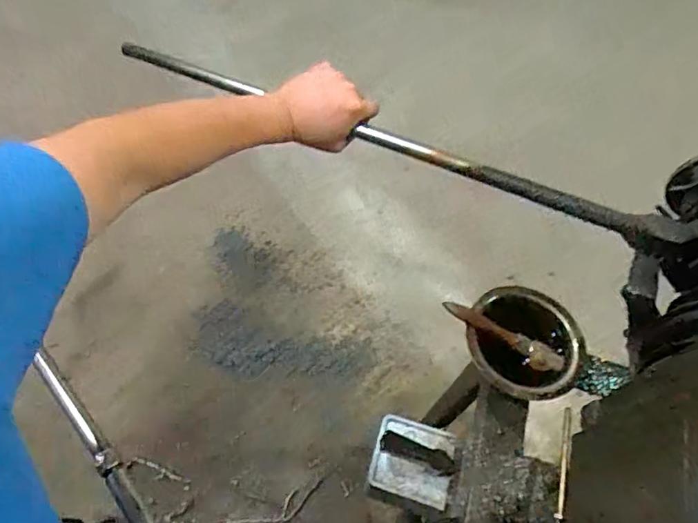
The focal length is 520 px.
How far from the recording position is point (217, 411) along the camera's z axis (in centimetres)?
128.9

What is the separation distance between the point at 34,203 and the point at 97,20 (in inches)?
19.35

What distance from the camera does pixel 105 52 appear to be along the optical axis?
26.29 inches

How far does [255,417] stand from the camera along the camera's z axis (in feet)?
4.247

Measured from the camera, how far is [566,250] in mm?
1557

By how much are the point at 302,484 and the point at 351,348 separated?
36.9 centimetres

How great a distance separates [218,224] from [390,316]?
58.6cm

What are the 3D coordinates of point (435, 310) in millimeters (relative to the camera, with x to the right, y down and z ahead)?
(238, 136, 1466)

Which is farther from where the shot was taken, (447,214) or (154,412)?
(447,214)

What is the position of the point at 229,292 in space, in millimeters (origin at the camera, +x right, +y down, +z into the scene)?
(-348, 92, 1501)

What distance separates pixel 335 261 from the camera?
1.595m

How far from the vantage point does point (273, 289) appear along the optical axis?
1.517m

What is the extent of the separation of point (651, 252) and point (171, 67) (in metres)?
0.552

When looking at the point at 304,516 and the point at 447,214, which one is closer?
the point at 304,516

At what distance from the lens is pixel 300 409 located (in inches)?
52.48

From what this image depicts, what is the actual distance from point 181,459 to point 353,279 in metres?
0.688

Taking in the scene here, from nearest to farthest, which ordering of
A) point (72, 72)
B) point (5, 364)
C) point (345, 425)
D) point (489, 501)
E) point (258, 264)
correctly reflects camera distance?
point (5, 364), point (489, 501), point (72, 72), point (345, 425), point (258, 264)

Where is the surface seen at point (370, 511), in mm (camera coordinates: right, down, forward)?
(48, 573, 1197)

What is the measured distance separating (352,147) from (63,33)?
3.446 ft

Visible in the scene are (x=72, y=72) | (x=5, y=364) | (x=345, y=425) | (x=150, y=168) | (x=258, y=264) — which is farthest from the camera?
(x=258, y=264)

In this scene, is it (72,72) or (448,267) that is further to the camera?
(448,267)

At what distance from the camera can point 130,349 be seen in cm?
134.7

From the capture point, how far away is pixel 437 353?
149.0 cm
